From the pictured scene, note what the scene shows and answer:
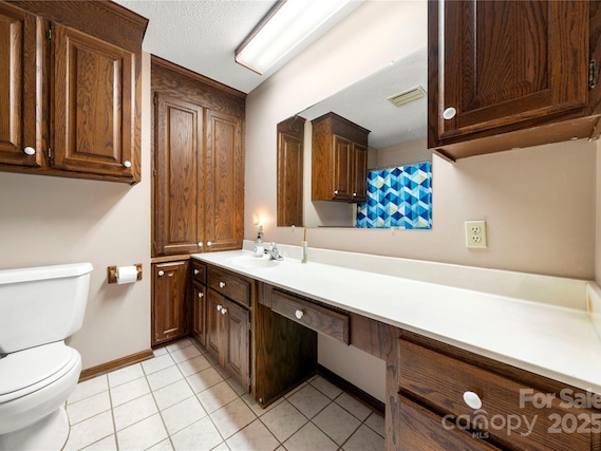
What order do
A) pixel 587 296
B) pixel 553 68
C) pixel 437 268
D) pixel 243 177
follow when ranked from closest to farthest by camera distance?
pixel 553 68 < pixel 587 296 < pixel 437 268 < pixel 243 177

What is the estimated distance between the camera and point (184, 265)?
2060mm

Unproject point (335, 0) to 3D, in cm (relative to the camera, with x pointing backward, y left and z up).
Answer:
(-135, -19, 127)

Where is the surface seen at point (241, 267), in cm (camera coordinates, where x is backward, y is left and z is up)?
(-153, 39, -27)

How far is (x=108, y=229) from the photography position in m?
1.67

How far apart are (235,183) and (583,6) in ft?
7.29

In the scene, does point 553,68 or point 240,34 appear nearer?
point 553,68

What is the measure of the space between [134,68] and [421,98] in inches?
70.9

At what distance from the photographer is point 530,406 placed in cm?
55

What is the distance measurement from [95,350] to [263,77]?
253cm

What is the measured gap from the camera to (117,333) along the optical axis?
1714 millimetres

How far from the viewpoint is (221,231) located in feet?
7.50

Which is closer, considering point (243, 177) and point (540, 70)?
point (540, 70)

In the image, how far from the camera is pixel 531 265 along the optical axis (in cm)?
95

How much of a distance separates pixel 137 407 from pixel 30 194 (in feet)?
4.73

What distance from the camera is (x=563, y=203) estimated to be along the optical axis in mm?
889

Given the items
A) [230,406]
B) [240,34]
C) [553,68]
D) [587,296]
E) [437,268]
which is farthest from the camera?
[240,34]

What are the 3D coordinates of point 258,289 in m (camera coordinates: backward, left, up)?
(-1.34, 0.24, -0.36)

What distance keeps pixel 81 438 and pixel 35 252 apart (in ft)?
3.55

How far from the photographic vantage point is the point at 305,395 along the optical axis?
1.52 meters

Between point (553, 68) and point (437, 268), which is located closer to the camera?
point (553, 68)

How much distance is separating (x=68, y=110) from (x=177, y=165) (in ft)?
2.50

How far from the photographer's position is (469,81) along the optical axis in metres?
0.79
